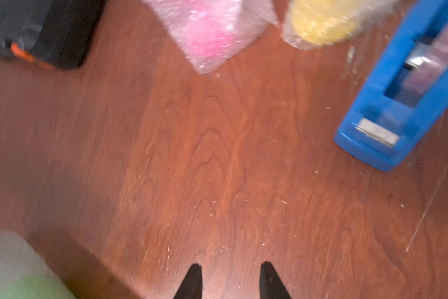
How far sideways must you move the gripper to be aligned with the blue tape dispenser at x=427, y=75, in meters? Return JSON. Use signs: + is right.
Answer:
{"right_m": 0.126}
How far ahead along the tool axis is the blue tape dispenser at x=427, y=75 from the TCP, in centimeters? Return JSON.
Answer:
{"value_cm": 8.7}
